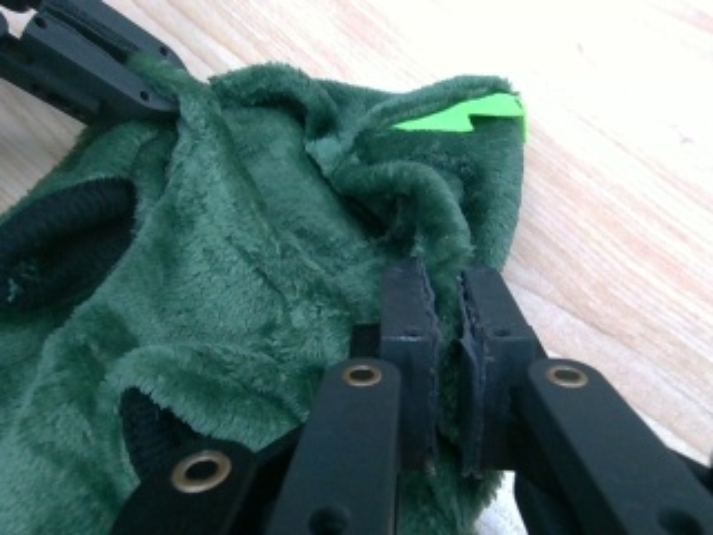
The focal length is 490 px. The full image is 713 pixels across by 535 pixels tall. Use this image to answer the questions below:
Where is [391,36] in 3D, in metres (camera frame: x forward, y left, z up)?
(0.193, -0.014, 0.092)

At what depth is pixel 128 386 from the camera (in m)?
0.088

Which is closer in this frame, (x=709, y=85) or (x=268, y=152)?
(x=268, y=152)

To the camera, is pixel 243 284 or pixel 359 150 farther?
pixel 359 150

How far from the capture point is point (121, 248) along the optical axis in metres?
0.122

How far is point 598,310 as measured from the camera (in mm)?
139

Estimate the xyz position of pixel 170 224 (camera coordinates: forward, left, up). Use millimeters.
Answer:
(117, 43, 10)

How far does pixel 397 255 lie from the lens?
0.385ft

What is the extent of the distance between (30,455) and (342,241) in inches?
2.98

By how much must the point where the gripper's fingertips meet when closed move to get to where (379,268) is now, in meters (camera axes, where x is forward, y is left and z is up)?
(0.005, 0.012, 0.006)

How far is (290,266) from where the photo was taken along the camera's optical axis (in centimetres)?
11.0

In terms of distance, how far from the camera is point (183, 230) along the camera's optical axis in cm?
11.7

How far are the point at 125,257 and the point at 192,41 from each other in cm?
12.5

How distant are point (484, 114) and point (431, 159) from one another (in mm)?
25

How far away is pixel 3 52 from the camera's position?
4.94 inches

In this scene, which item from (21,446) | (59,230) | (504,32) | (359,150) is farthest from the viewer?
(504,32)

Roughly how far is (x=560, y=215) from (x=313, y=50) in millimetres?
114

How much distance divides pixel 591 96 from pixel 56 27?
170 millimetres

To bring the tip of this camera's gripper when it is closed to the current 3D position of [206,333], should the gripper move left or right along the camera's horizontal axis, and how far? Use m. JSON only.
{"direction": "left", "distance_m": 0.049}

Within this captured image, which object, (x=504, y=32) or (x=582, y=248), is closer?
(x=582, y=248)

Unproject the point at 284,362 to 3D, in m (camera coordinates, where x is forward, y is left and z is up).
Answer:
(0.097, 0.014, -0.019)

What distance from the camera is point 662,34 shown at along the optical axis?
18.7cm

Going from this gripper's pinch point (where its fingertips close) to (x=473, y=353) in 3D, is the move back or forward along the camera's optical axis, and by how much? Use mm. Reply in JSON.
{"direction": "back", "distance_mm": 32}

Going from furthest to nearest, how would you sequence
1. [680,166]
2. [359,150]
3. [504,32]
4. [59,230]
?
[504,32] > [680,166] > [359,150] > [59,230]

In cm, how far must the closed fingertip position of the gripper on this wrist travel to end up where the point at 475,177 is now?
3.3

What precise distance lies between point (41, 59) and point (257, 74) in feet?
0.177

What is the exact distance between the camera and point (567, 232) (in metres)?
0.151
